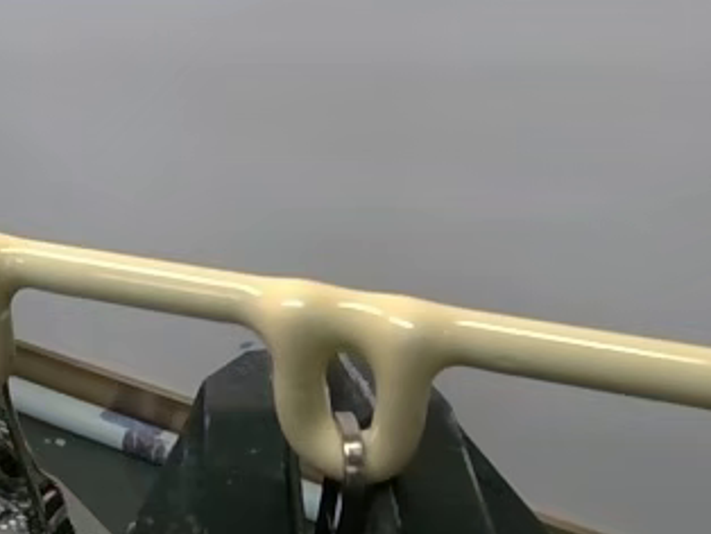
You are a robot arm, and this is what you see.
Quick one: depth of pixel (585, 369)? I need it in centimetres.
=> The range from the camera to pixel (585, 369) is 7.2 centimetres.
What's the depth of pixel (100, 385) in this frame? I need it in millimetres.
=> The camera sees pixel (100, 385) at a depth of 1164 millimetres.
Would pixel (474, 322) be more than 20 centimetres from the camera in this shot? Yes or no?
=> no
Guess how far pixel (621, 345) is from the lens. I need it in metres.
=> The distance from the camera to pixel (621, 345) is 0.072 metres.
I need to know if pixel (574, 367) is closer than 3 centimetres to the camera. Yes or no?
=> no
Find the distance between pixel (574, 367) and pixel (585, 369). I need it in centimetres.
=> The distance separating pixel (574, 367) and pixel (585, 369) is roughly 0.1 centimetres.
